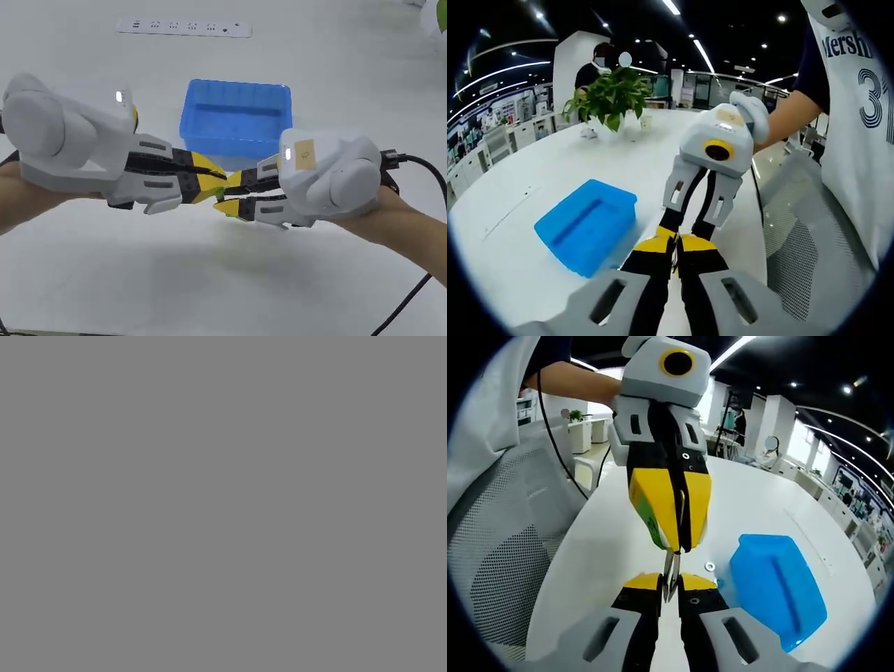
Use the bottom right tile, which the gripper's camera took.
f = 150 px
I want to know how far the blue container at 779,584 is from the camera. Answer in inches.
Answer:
~6.7 in
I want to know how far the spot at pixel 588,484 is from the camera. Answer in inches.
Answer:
~64.6 in
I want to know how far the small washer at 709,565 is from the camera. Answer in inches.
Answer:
~7.8 in
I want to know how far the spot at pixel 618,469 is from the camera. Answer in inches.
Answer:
~16.5 in
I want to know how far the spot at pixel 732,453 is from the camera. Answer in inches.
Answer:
~84.9 in
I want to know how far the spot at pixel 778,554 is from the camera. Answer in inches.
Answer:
~8.2 in
